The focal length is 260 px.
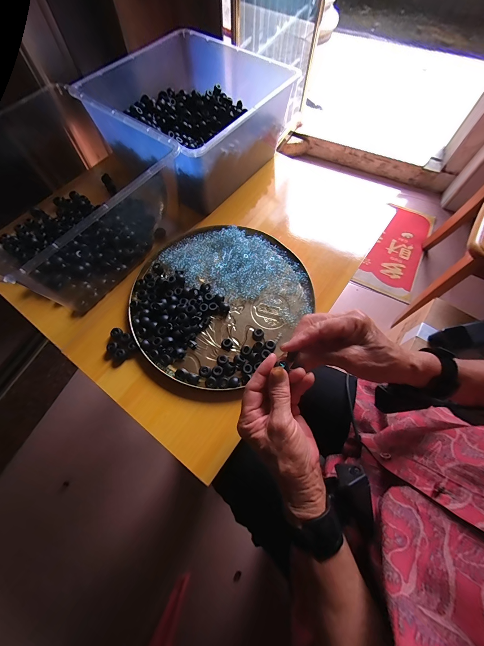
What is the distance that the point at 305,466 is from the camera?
0.840ft

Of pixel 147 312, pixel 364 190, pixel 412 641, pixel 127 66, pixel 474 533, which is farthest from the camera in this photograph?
pixel 364 190

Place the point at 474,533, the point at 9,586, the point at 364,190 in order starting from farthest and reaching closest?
1. the point at 364,190
2. the point at 9,586
3. the point at 474,533

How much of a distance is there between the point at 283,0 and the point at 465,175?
97.2cm

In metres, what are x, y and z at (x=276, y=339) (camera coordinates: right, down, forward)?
(0.054, 0.026, 0.407)

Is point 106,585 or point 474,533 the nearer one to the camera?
point 474,533

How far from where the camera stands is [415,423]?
379mm

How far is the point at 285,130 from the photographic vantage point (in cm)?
127.9

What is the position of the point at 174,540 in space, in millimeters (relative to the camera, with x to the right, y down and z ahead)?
(-263, 847, 1009)

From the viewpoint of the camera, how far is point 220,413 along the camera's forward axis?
365 mm

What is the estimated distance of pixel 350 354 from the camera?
0.271 m

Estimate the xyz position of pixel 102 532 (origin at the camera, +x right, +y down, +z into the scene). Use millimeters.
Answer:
(-496, 744, 923)

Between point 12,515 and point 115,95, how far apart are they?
120.1 cm

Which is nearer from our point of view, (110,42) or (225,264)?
(225,264)

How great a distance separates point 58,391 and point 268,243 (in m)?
0.938

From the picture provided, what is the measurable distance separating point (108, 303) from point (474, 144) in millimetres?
1512

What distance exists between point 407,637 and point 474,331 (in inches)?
24.11

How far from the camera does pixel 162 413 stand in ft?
1.196

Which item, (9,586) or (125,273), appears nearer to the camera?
(125,273)

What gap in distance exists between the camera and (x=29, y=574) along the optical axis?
2.471ft

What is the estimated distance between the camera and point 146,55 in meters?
0.514

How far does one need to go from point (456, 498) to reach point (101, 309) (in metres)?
0.510

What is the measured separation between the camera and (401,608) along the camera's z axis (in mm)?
207
